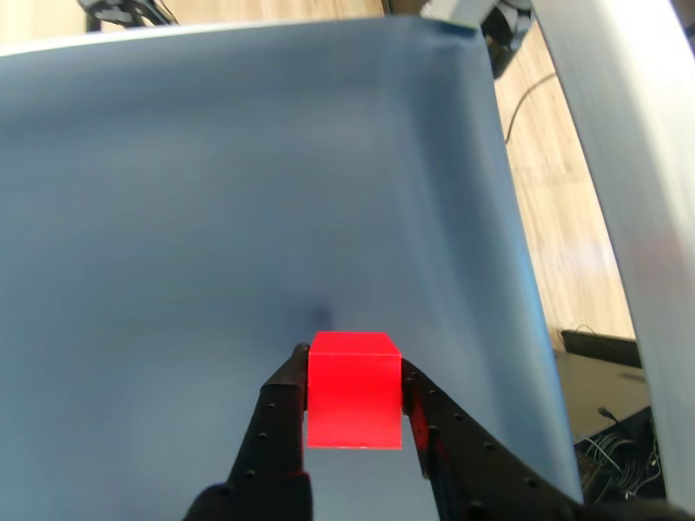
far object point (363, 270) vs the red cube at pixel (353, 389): point (363, 270)
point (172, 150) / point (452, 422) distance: 20cm
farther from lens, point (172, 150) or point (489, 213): point (489, 213)
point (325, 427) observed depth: 11cm
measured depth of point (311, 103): 18cm
